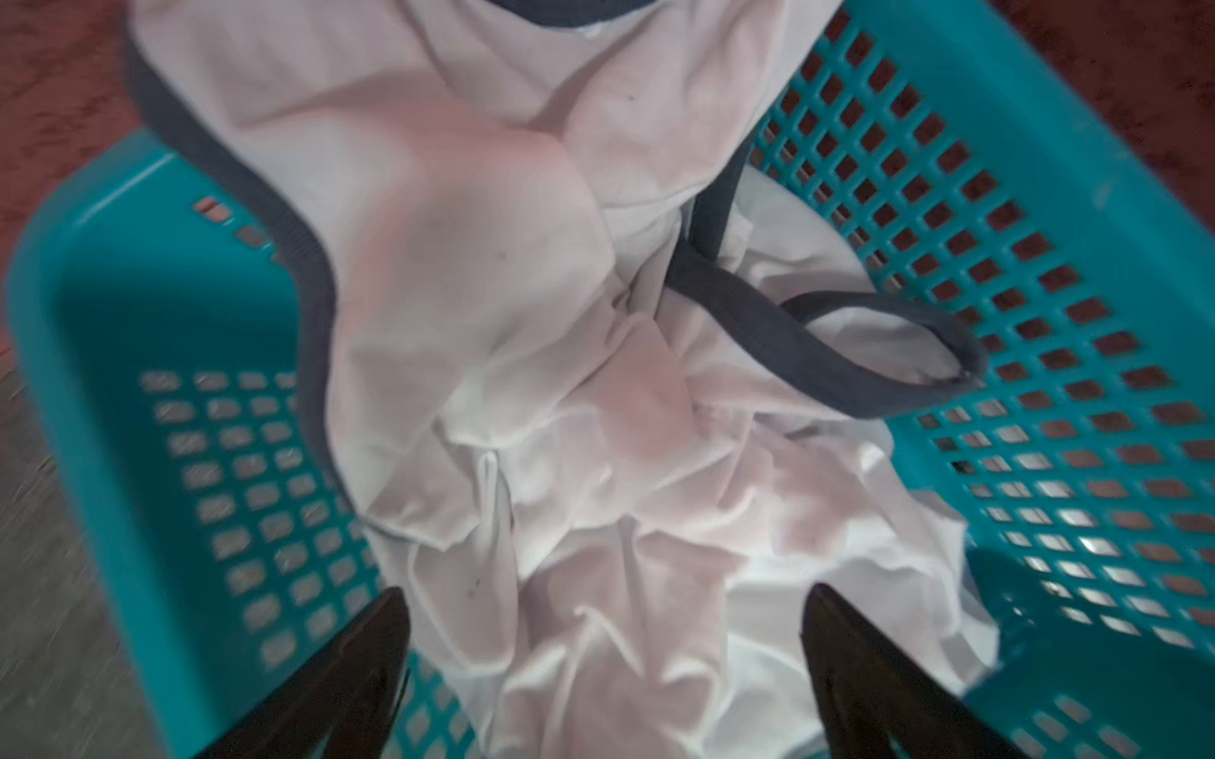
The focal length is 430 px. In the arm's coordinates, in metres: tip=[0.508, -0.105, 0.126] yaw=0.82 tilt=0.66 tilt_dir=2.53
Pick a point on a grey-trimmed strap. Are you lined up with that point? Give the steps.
Grey-trimmed strap: pixel (766, 327)
Where the gripper would land, going straight down: (612, 556)
Error right in the image ≈ 0.053 m
Error up in the image ≈ 0.072 m
Image right, in the arm's axes = (cos(yaw), sin(yaw)) = (cos(0.82), sin(0.82)) = (0.682, 0.731)
Image up, in the arm's axes = (-sin(yaw), cos(yaw)) = (-0.731, 0.682)
Move = error right * image right + error up * image up = 0.053 * (0.682, 0.731) + 0.072 * (-0.731, 0.682) = (-0.016, 0.088) m
New position = tip + move = (0.508, -0.105) + (-0.016, 0.088) = (0.492, -0.017) m
Length of the move = sqrt((-0.016)^2 + 0.088^2) = 0.089 m
Lined up (within 0.02 m)? 0.089 >= 0.02, so no
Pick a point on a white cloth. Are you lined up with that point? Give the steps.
White cloth: pixel (614, 515)
Where the gripper would land, going straight down: (612, 556)
Error right in the image ≈ 0.000 m
Error up in the image ≈ 0.014 m
Image right, in the arm's axes = (cos(yaw), sin(yaw)) = (cos(0.82), sin(0.82)) = (0.682, 0.731)
Image up, in the arm's axes = (-sin(yaw), cos(yaw)) = (-0.731, 0.682)
Move = error right * image right + error up * image up = 0.000 * (0.682, 0.731) + 0.014 * (-0.731, 0.682) = (-0.010, 0.010) m
New position = tip + move = (0.508, -0.105) + (-0.010, 0.010) = (0.498, -0.095) m
Length of the move = sqrt((-0.010)^2 + 0.010^2) = 0.014 m
Lined up (within 0.02 m)? 0.014 < 0.02, so yes
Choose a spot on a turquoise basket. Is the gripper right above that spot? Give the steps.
Turquoise basket: pixel (1002, 214)
Where the gripper would land, going straight down: (612, 556)
Error right in the image ≈ 0.121 m
Error up in the image ≈ 0.099 m
Image right, in the arm's axes = (cos(yaw), sin(yaw)) = (cos(0.82), sin(0.82)) = (0.682, 0.731)
Image up, in the arm's axes = (-sin(yaw), cos(yaw)) = (-0.731, 0.682)
Move = error right * image right + error up * image up = 0.121 * (0.682, 0.731) + 0.099 * (-0.731, 0.682) = (0.010, 0.156) m
New position = tip + move = (0.508, -0.105) + (0.010, 0.156) = (0.518, 0.051) m
Length of the move = sqrt(0.010^2 + 0.156^2) = 0.156 m
Lined up (within 0.02 m)? 0.156 >= 0.02, so no
